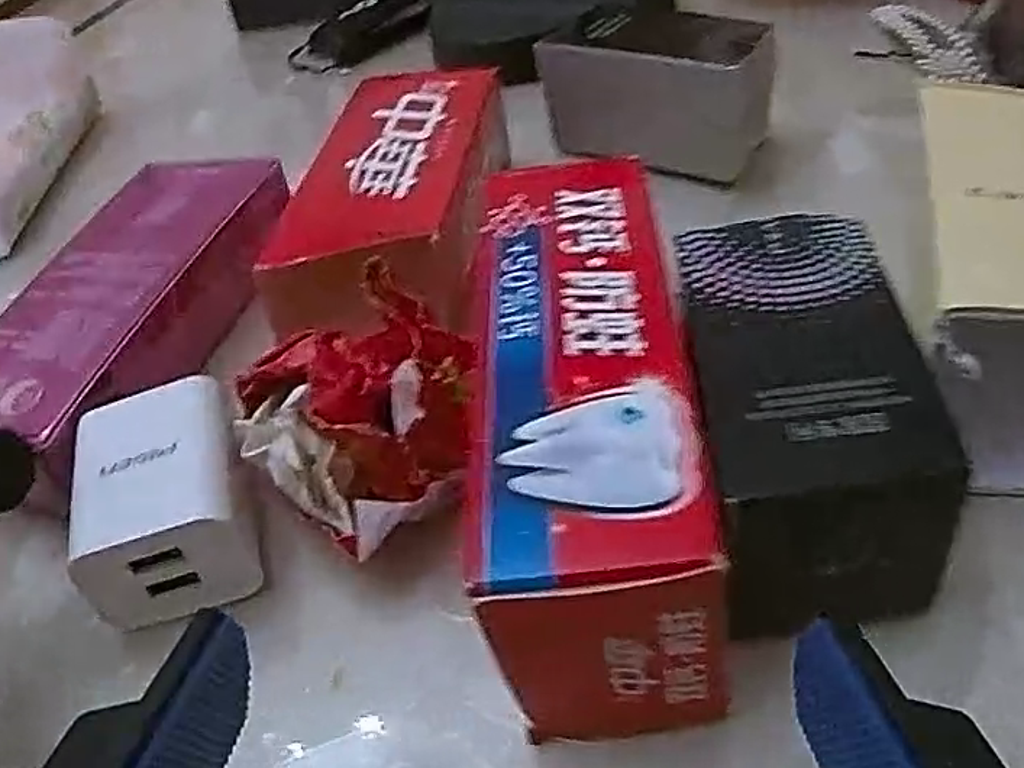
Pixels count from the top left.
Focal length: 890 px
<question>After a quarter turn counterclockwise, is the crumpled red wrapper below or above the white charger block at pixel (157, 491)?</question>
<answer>above</answer>
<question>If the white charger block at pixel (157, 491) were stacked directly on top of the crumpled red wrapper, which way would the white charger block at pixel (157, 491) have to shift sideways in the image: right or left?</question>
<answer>right</answer>
